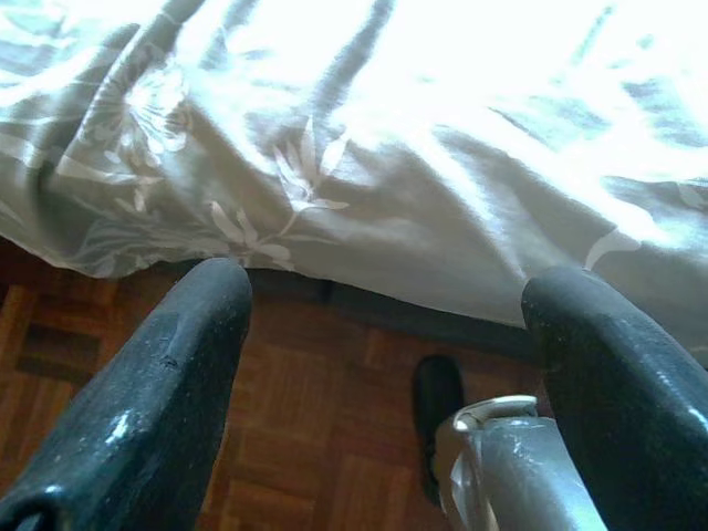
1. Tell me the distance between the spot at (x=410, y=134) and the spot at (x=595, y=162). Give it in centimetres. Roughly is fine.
10 cm
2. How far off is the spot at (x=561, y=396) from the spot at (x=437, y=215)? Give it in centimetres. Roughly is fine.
17 cm
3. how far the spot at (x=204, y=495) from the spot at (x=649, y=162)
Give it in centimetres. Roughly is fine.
25 cm
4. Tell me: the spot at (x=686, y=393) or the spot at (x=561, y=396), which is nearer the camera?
the spot at (x=686, y=393)
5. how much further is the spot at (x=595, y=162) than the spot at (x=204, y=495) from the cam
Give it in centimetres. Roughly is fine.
16 cm
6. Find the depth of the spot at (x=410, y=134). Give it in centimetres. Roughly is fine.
24 cm
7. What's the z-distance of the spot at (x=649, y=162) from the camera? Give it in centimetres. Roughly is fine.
23 cm
